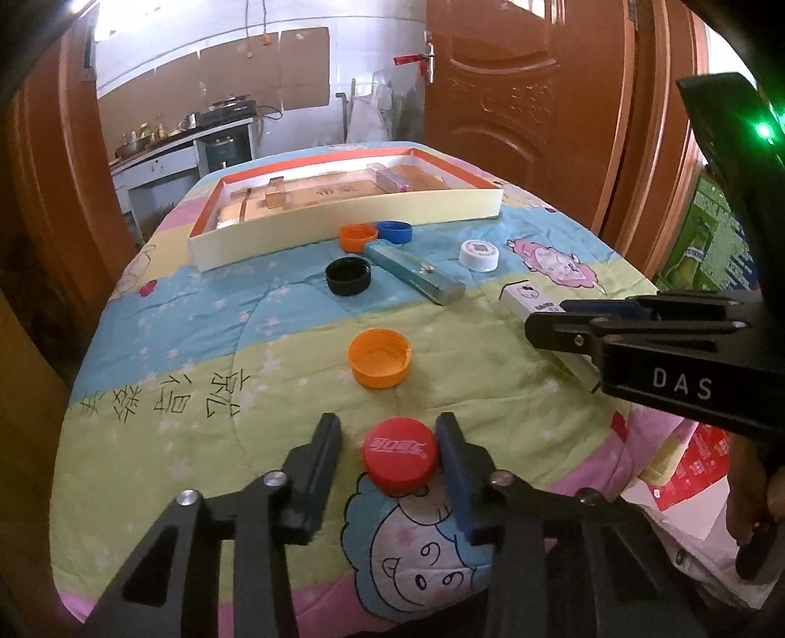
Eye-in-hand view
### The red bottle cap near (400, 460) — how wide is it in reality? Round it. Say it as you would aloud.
three centimetres

